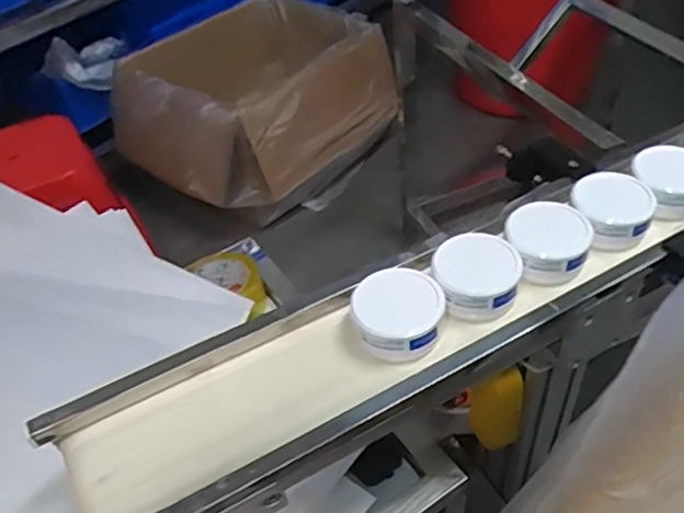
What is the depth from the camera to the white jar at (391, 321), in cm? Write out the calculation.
Opposite edges: (348, 315), (445, 314)
Real size parallel to the image plane ≈ 8.1 cm
Size in the image = √((445 − 348)² + (315 − 314)²) = 97 px
Focal length ≈ 610 px
Distance = focal length × real size / size in the image = 610 × 8.1 / 97 = 50.9 cm
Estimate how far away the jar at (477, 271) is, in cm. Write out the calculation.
Opposite edges: (430, 267), (523, 267)
Real size parallel to the image plane ≈ 8.0 cm
Size in the image = 523 − 430 = 93 px
Distance = focal length × real size / size in the image = 610 × 8.0 / 93 = 52.5 cm
